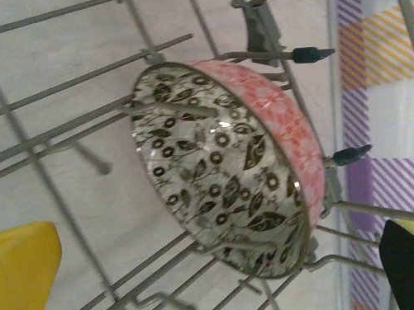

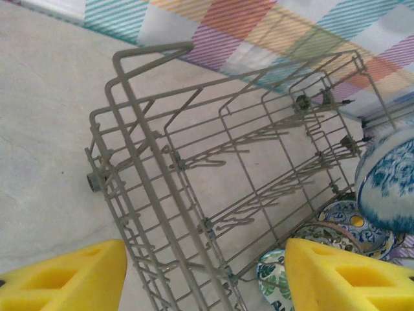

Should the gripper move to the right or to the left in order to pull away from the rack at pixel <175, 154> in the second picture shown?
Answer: Right.
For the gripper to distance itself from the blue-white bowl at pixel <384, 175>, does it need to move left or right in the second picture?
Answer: Left.
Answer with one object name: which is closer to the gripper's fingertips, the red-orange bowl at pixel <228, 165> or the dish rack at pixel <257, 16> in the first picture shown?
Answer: The red-orange bowl.
